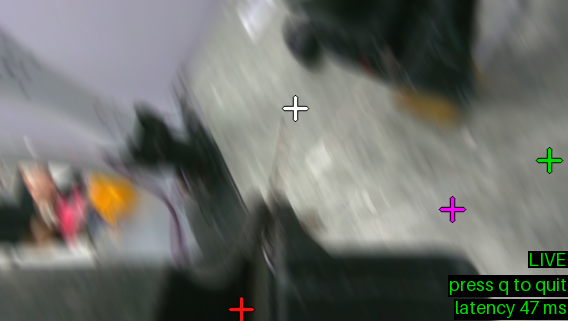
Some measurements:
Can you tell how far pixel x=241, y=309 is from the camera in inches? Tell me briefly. The depth of pixel x=241, y=309 is 2.1 in.
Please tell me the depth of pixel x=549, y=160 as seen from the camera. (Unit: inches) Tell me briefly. From the lens, pixel x=549, y=160 is about 7.8 in away.
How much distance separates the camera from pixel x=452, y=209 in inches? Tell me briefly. Looking through the camera, pixel x=452, y=209 is about 9.2 in away.
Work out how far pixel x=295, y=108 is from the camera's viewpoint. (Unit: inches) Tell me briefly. Relative to the camera, pixel x=295, y=108 sits at a depth of 16.1 in.
